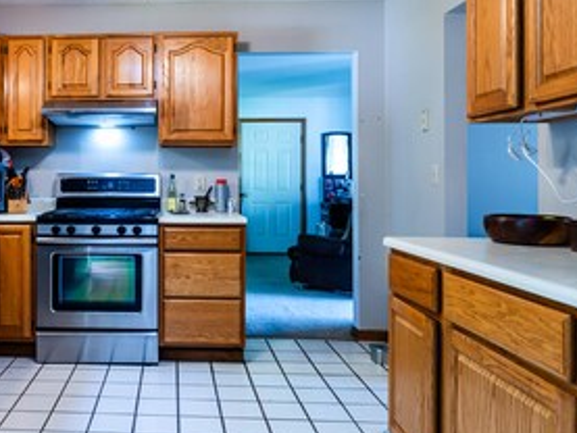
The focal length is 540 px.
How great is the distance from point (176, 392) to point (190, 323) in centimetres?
56

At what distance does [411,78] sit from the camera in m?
3.73

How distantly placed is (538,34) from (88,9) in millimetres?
2904

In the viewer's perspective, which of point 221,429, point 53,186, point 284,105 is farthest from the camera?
point 284,105

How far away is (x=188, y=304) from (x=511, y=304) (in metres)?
2.12

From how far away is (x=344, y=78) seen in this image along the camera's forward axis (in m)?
6.60

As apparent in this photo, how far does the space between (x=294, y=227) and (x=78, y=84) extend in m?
4.86

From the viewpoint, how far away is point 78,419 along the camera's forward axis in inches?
94.9

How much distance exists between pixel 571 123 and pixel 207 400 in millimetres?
1984

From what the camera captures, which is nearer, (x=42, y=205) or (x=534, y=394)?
(x=534, y=394)

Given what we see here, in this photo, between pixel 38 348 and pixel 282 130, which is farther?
pixel 282 130

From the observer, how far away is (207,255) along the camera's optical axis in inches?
133

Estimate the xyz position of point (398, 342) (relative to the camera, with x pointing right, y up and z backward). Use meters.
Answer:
(0.38, -0.48, -2.35)

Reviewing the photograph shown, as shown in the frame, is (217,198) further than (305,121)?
No

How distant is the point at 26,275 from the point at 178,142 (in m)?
1.35

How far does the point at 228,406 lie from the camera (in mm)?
2755

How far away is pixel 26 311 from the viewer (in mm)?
3158

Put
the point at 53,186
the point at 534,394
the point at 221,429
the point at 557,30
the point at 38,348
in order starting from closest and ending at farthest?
the point at 534,394, the point at 557,30, the point at 221,429, the point at 38,348, the point at 53,186

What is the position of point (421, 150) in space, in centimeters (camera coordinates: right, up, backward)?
(75, 42, -363)

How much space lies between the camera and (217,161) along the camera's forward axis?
158 inches

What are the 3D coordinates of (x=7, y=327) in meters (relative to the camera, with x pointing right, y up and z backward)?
(-1.77, -0.72, -3.15)

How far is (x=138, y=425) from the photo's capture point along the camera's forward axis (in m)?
2.42

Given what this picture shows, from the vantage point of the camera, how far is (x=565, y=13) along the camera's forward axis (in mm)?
1853
